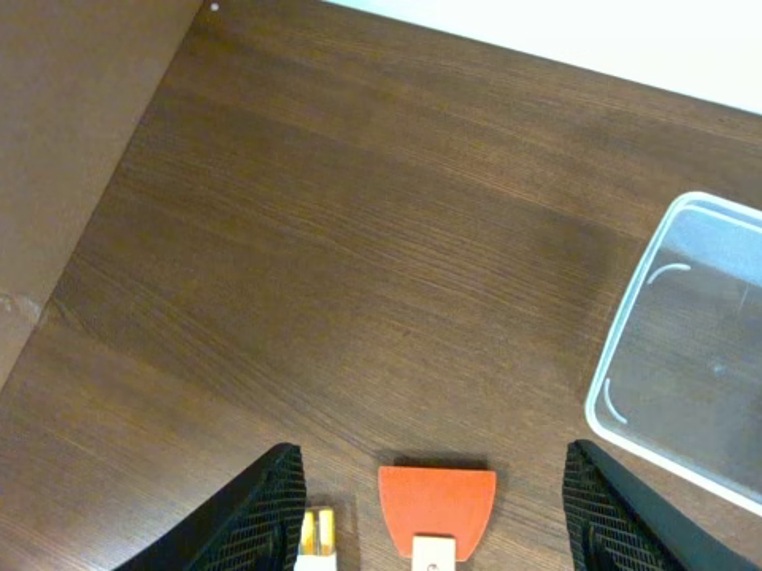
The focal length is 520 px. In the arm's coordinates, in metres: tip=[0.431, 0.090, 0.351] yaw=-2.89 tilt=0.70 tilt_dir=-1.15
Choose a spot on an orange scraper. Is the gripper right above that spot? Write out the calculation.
Orange scraper: at (434, 498)
Spot straight below the gripper: (492, 421)
Error right in the image ≈ -0.048 m
Error up in the image ≈ -0.062 m
Image right, in the arm's axes = (cos(yaw), sin(yaw)) = (cos(-2.89), sin(-2.89)) = (-0.969, -0.249)
Image up, in the arm's axes = (-sin(yaw), cos(yaw)) = (0.249, -0.969)
Move = error right × image right + error up × image up = -0.048 × (-0.969, -0.249) + (-0.062) × (0.249, -0.969) = (0.031, 0.072) m
New position = tip + move = (0.431, 0.090) + (0.031, 0.072) = (0.462, 0.162) m
Length of the move = √(0.031² + 0.072²) = 0.078 m
Lined up (within 0.02 m)? 0.078 ≥ 0.02, so no
